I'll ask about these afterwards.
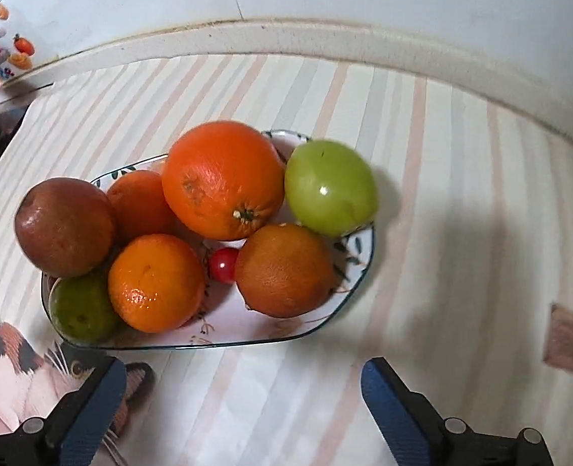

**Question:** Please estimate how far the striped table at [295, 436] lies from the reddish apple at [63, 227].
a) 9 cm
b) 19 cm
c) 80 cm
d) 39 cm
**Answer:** b)

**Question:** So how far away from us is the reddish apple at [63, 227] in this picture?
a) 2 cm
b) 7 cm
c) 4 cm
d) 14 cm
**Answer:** d)

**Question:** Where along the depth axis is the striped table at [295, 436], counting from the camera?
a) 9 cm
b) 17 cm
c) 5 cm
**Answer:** b)

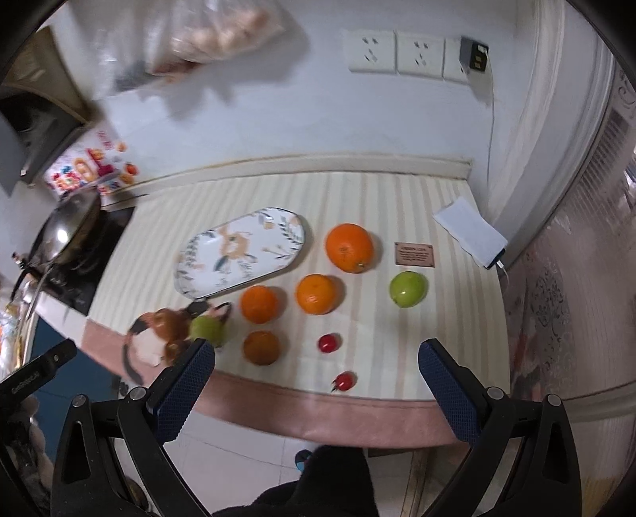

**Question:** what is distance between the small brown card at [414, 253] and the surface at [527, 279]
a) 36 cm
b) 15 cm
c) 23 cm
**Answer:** a)

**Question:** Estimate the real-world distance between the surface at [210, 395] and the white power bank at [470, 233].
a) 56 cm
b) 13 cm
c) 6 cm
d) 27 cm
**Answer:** a)

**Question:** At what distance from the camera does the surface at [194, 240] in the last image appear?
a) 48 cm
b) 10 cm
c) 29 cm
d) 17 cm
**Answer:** a)

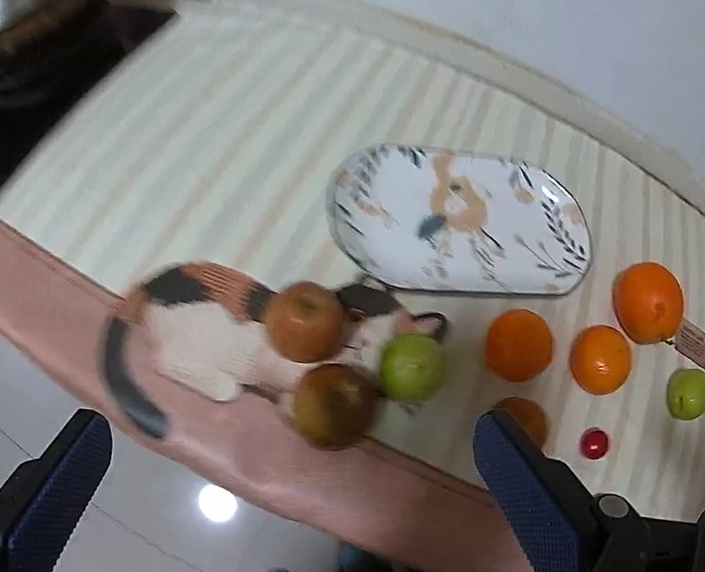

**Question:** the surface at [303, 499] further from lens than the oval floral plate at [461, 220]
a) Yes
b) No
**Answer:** b)

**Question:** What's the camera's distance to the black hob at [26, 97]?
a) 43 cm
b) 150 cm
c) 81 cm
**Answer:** a)

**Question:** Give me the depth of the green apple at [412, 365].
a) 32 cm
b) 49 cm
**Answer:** a)

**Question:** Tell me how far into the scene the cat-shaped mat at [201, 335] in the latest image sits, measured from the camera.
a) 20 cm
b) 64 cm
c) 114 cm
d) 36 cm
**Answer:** d)

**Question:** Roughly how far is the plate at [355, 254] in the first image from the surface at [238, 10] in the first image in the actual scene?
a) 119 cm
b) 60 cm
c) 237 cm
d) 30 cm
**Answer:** d)

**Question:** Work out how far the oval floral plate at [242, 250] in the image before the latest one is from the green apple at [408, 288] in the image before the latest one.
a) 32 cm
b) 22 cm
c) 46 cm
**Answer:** a)

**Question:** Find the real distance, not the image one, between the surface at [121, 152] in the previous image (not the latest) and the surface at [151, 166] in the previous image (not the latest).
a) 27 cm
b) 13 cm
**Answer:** b)

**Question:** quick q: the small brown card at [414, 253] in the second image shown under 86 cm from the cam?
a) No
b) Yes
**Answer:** b)

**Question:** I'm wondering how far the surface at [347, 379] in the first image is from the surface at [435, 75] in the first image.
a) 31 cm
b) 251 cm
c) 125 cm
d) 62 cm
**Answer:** a)

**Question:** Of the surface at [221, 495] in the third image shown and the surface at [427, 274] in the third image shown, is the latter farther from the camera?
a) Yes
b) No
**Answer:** b)

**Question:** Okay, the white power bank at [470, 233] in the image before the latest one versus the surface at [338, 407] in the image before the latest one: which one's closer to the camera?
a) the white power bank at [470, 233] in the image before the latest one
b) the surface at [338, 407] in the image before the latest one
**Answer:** b)

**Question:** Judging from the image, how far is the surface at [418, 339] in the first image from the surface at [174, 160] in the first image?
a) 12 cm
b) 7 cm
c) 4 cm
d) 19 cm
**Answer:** d)

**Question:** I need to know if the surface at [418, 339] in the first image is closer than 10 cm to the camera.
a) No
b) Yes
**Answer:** a)

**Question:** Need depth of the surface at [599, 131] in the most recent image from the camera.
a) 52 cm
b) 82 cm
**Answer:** a)

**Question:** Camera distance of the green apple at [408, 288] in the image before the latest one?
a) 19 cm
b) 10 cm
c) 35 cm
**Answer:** c)

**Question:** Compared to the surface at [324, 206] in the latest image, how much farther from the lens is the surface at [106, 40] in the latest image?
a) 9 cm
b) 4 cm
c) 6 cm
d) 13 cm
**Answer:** c)

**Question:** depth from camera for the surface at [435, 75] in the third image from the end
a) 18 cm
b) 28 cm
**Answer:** b)

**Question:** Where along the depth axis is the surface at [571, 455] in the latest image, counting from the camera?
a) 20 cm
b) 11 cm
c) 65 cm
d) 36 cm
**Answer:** d)

